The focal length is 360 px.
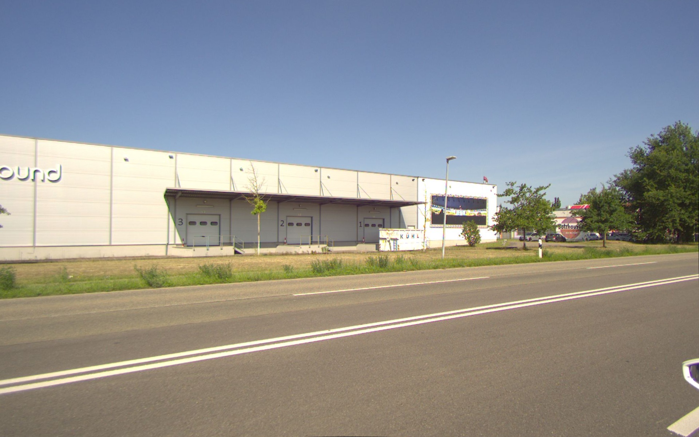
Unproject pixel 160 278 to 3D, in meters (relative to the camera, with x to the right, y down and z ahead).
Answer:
(-5.15, 1.47, 9.61)

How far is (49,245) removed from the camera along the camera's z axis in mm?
28832

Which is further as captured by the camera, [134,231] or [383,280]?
[134,231]

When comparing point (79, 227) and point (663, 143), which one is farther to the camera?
point (663, 143)

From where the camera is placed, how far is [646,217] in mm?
49285

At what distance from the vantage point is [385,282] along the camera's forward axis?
966cm

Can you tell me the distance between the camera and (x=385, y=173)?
151 feet

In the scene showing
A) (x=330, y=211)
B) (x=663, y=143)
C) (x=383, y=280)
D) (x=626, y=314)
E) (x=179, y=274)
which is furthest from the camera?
(x=663, y=143)

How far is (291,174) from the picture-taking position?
39580 mm

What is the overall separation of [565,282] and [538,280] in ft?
2.12

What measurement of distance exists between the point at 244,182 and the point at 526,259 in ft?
92.3

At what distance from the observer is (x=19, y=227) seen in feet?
91.8

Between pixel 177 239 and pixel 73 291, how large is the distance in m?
27.2

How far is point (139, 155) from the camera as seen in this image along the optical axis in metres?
32.2

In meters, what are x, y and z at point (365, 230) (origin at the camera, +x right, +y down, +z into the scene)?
(1.64, 1.09, 44.65)

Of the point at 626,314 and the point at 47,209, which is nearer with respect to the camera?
the point at 626,314

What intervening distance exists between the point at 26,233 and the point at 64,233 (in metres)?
2.38

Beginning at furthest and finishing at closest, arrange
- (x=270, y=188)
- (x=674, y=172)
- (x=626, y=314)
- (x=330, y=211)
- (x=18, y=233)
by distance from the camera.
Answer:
(x=674, y=172)
(x=330, y=211)
(x=270, y=188)
(x=18, y=233)
(x=626, y=314)

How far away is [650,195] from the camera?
50.5 metres

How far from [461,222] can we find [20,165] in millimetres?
45307

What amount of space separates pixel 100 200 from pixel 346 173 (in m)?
24.6

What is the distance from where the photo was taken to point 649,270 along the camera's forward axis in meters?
12.0

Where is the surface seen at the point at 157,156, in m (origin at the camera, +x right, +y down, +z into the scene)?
(-17.85, -5.74, 32.90)
